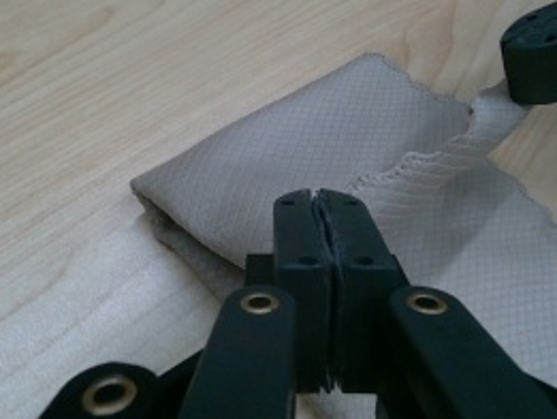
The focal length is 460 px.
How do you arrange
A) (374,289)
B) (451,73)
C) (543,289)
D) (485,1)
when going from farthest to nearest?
(485,1) → (451,73) → (543,289) → (374,289)

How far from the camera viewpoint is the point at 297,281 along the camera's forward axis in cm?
7.8

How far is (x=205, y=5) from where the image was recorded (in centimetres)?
21.7

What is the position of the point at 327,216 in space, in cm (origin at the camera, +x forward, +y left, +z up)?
(9.4, -1.0, -0.1)

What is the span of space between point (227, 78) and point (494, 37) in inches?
5.68

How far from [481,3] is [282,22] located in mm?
117

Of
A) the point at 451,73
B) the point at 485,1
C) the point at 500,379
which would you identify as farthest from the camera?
the point at 485,1

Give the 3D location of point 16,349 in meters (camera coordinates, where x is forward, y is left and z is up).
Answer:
(0.127, 0.074, -0.039)

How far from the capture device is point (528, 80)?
0.137 metres

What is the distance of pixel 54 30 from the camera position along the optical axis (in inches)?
7.56

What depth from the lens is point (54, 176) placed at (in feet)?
0.515

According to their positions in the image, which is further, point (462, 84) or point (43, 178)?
point (462, 84)

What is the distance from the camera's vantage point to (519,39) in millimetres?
134

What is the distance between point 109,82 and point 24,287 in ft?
0.288

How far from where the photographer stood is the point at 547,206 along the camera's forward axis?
0.185 m

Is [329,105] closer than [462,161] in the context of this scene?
No

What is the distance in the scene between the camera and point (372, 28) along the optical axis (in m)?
0.226

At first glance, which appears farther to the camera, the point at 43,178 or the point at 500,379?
the point at 43,178

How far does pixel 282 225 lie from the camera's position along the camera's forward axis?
0.090 metres

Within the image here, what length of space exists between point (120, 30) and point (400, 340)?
0.186 metres

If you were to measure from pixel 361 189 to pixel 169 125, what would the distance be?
0.275 ft

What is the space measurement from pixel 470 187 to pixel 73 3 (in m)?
0.186

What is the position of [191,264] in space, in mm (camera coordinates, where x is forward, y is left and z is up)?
(146, 28, -17)
